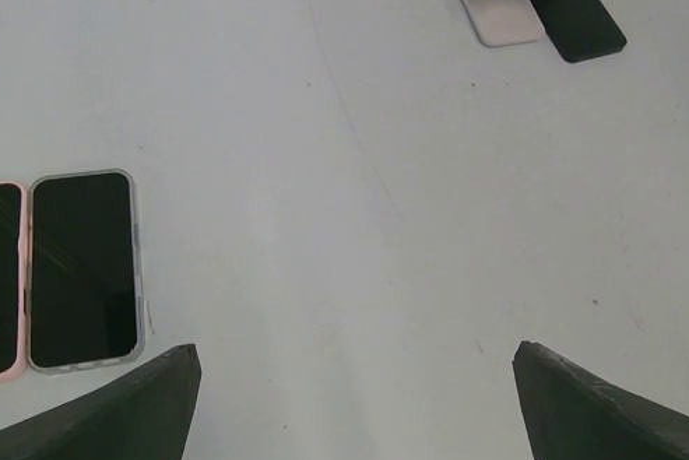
Which side of the phone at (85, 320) do I nudge, right or left, so it ends up farther from the middle of the image? Answer: Right
Were the pink case at (17, 368) exchanged with an item placed at the very middle of the picture, in which direction, right or left, would the pink case at (17, 368) be carried? Answer: Right
If you stood in front of the camera looking at it, would the pink case at (17, 368) be on your left? Answer: No
